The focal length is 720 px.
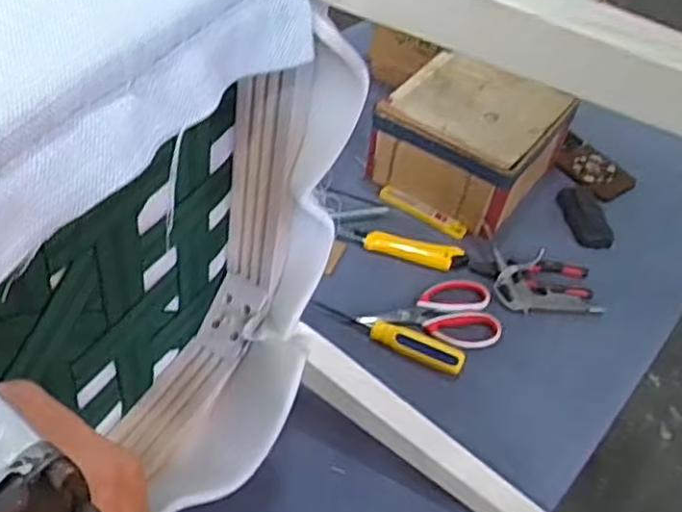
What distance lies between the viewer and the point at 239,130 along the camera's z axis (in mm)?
605

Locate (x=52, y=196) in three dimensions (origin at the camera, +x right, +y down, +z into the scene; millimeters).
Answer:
(-135, -28, 329)

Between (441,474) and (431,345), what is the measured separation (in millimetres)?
167

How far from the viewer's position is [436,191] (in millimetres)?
1036

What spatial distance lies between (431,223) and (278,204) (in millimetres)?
459

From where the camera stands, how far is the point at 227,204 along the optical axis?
0.663 m

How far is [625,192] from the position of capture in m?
1.150

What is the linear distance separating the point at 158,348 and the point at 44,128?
0.396 meters

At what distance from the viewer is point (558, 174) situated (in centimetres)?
113.8

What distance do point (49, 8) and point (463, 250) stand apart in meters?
0.732

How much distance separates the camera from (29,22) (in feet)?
1.103

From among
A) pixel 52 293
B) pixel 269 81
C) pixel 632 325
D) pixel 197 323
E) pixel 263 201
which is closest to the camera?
pixel 52 293

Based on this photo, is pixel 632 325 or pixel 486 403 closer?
pixel 486 403

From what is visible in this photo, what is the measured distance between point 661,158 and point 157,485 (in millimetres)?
876

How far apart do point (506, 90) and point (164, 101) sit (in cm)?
77.9

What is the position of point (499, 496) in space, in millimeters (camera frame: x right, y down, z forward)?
(156, 238, 727)

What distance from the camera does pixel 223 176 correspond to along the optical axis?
62.8cm

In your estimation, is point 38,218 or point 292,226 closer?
point 38,218

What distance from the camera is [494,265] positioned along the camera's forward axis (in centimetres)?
98.7

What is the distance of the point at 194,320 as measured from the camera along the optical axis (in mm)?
731

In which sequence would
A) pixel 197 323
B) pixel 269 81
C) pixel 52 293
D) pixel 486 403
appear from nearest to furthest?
pixel 52 293 → pixel 269 81 → pixel 197 323 → pixel 486 403

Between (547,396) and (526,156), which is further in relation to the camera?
(526,156)

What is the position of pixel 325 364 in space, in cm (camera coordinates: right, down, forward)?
(-1.7, 11.4, 76.2)
